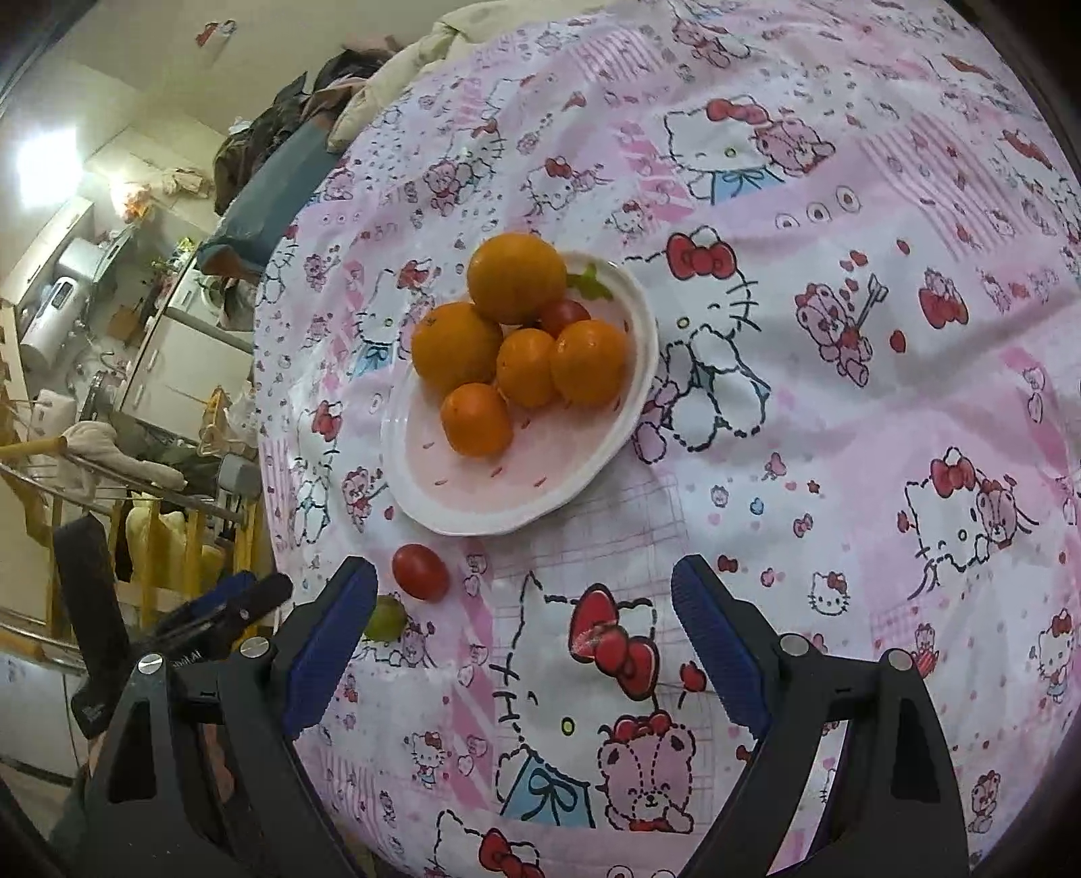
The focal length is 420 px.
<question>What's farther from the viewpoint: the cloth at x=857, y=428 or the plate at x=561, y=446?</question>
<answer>the plate</answer>
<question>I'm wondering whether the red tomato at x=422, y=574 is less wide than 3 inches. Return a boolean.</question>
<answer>true</answer>
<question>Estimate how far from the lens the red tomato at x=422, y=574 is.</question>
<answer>23.7 centimetres</answer>
